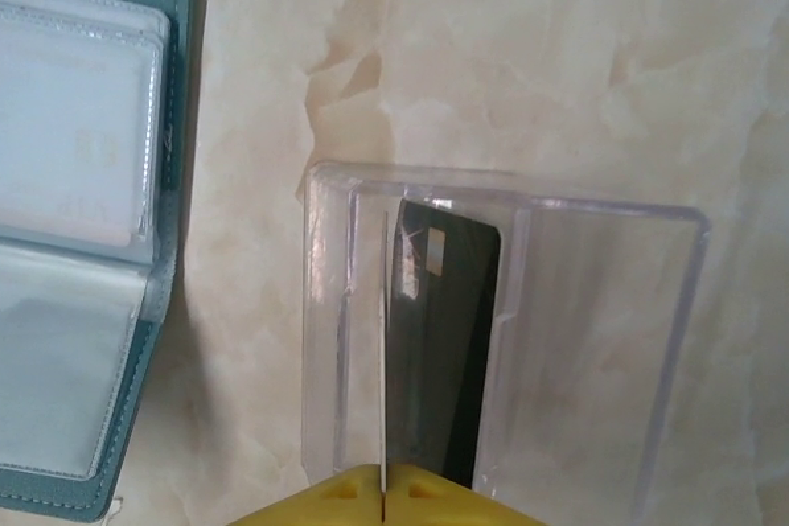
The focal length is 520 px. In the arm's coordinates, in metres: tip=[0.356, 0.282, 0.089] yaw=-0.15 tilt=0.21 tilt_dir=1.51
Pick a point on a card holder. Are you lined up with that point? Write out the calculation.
Card holder: at (74, 60)
Where the gripper would land: (387, 347)
Error right in the image ≈ -0.085 m
Error up in the image ≈ 0.085 m
Image right, in the arm's axes = (cos(yaw), sin(yaw)) = (cos(-0.15), sin(-0.15)) = (0.989, -0.149)
Image up, in the arm's axes = (-sin(yaw), cos(yaw)) = (0.149, 0.989)
Move = error right * image right + error up * image up = -0.085 * (0.989, -0.149) + 0.085 * (0.149, 0.989) = (-0.071, 0.097) m
New position = tip + move = (0.356, 0.282) + (-0.071, 0.097) = (0.285, 0.379) m
Length of the move = sqrt((-0.071)^2 + 0.097^2) = 0.120 m
Lined up (within 0.02 m)? 0.120 >= 0.02, so no
